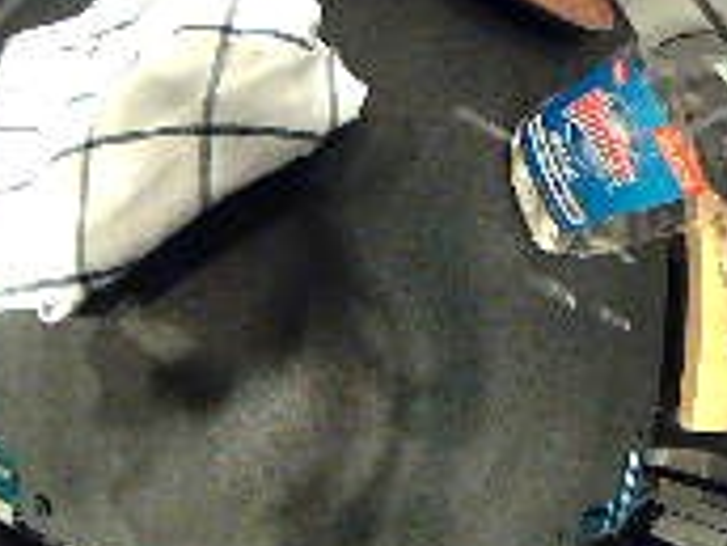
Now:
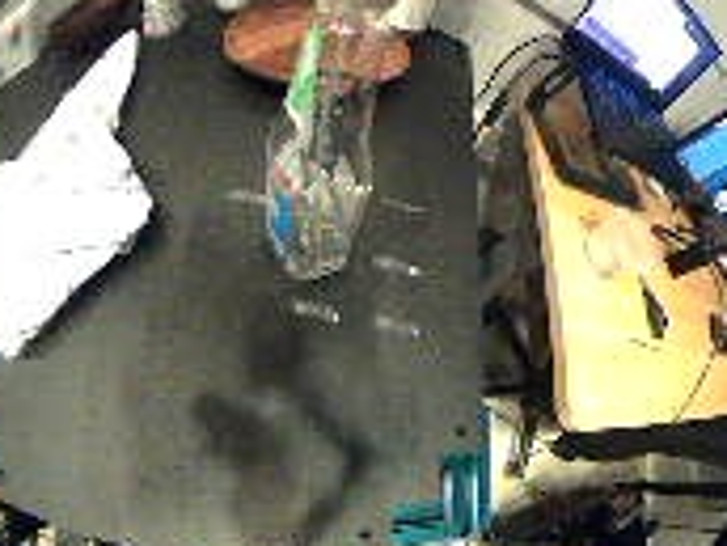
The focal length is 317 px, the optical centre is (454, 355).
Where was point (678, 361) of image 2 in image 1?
out of view
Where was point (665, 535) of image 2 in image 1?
[671, 522]
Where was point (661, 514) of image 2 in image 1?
[664, 500]
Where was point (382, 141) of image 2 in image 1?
hidden
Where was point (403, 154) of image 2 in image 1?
hidden
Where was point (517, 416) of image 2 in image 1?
hidden
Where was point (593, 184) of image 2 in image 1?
out of view
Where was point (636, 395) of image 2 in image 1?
out of view
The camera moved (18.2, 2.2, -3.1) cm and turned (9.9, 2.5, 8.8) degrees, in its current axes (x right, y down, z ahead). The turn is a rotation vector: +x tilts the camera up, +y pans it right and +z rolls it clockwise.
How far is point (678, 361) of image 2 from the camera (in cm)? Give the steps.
Same point in image 1: out of view, so can't triangulate
Depth ≈ 62.0 cm
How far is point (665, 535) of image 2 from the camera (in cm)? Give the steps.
Same point in image 1: (671, 522)
Lens distortion: too large to triangulate
Depth ≈ 190.6 cm
